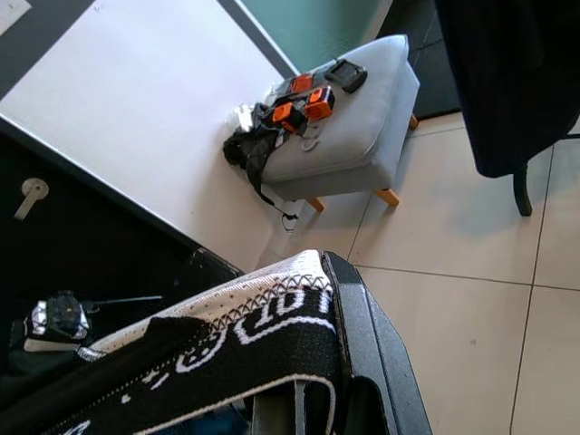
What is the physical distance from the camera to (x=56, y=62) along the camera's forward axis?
3.252 ft

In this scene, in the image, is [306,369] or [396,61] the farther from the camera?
[396,61]

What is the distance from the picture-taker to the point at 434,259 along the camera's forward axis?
1.006 metres

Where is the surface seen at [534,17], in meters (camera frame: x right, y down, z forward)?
(0.367, -0.288, 0.549)

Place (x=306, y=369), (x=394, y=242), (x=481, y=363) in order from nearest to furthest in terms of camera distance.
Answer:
(x=306, y=369) → (x=481, y=363) → (x=394, y=242)

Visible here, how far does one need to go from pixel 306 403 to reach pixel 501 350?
3.003 feet

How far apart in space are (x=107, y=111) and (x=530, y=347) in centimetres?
123.6

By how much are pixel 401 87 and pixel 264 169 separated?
19.66 inches

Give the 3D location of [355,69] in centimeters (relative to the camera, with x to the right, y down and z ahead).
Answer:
(19.9, -42.6, 110.5)

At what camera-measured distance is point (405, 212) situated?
1.163 m

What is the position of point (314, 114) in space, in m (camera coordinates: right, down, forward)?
(0.076, -0.291, 1.118)

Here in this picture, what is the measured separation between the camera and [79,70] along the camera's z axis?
102.4 cm

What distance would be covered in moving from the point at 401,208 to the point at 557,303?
0.496 metres

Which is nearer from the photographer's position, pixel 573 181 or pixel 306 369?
pixel 306 369

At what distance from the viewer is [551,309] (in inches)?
30.93

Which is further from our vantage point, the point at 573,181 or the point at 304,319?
the point at 573,181

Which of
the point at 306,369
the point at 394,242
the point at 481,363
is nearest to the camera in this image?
the point at 306,369

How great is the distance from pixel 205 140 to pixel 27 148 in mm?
506

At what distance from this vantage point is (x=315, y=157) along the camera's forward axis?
106.2cm

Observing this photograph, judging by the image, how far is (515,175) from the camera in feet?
2.778

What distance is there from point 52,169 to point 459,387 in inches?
46.20

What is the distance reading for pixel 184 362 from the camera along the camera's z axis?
0.288ft

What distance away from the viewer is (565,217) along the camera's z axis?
0.862m
